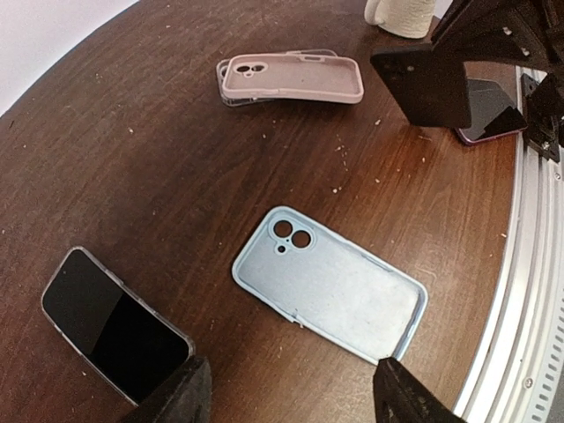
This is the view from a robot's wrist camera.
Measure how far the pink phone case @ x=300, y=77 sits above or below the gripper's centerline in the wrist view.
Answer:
4.2 inches up.
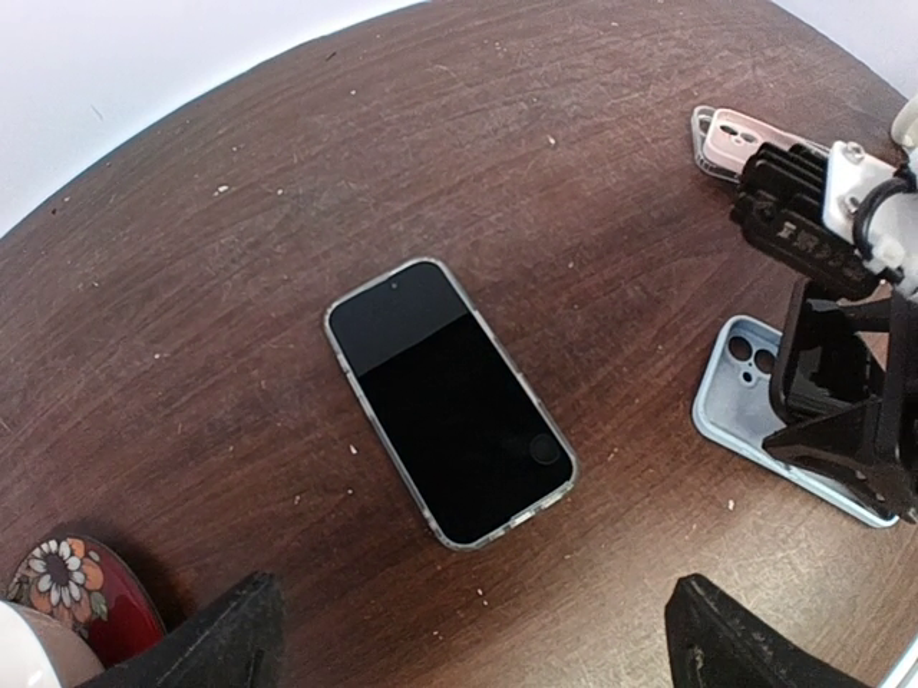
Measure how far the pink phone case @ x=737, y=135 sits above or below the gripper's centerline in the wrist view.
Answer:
4.7 inches up.
